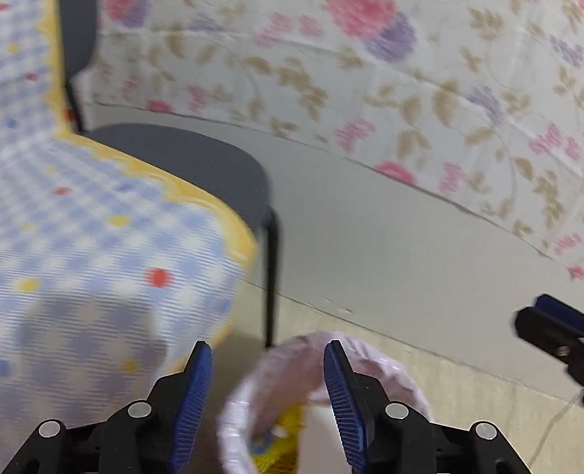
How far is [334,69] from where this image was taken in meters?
0.462

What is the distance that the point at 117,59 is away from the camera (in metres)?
0.544

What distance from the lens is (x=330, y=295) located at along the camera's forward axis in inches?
29.39

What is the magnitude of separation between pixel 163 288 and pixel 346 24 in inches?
18.49

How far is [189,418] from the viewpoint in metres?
0.074

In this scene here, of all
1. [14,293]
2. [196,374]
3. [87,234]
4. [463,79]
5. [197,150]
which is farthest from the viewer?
[463,79]

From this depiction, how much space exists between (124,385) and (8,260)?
142 millimetres

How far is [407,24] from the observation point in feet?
1.250

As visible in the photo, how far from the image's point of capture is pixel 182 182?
0.893 ft

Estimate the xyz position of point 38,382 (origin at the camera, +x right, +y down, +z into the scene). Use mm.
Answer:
(-139, 77, 115)

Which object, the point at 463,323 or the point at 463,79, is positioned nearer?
the point at 463,79

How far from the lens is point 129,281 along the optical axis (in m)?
0.182

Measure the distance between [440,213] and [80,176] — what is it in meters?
0.566

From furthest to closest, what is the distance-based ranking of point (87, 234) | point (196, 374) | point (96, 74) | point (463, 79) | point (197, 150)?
point (96, 74) > point (463, 79) > point (197, 150) > point (87, 234) > point (196, 374)

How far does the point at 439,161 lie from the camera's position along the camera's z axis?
0.490 m

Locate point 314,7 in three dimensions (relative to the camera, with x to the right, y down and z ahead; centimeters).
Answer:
(4.4, -37.5, 40.9)

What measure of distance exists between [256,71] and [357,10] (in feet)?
0.689

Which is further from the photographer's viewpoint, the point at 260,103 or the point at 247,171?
the point at 260,103

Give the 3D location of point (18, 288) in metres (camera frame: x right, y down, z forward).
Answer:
(-0.186, 0.029, 0.151)

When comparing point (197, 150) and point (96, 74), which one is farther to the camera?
point (96, 74)

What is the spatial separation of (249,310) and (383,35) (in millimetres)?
662

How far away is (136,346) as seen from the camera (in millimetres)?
163

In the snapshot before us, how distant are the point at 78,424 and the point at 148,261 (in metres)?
0.119
